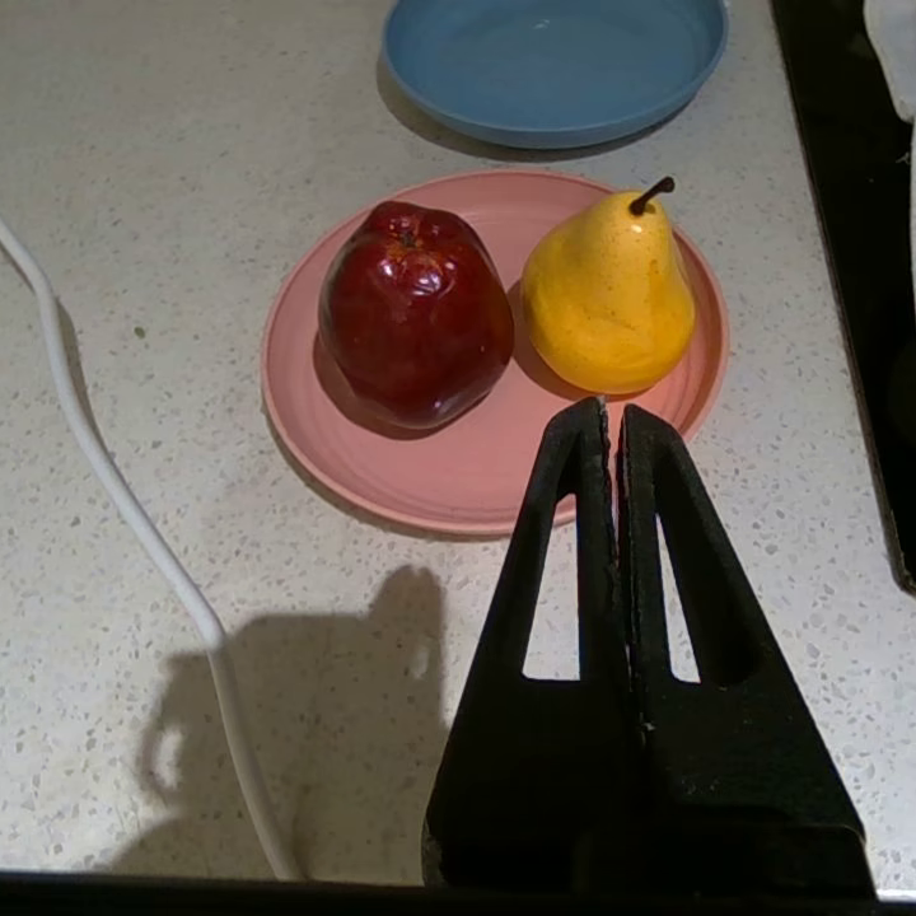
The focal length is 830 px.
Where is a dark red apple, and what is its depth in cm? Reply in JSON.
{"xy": [414, 300], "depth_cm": 28.1}
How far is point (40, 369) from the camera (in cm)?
37.3
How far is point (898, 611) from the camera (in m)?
0.30
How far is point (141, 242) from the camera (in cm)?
41.5
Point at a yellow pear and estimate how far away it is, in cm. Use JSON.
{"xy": [606, 284], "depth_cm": 29.5}
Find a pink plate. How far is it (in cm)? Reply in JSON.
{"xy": [437, 481], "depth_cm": 32.8}
